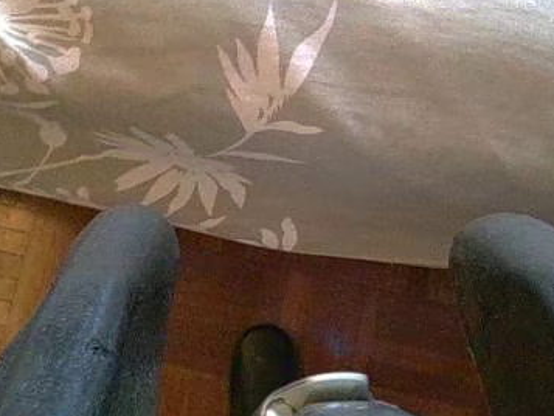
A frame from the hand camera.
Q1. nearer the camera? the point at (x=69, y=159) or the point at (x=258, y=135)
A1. The point at (x=258, y=135).

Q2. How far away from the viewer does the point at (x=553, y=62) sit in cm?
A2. 24.9 centimeters.

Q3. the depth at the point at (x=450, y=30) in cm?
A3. 24.8 centimeters.

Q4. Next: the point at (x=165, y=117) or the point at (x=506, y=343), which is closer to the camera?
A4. The point at (x=506, y=343).

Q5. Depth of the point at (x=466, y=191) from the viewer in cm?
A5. 29.0 centimeters.

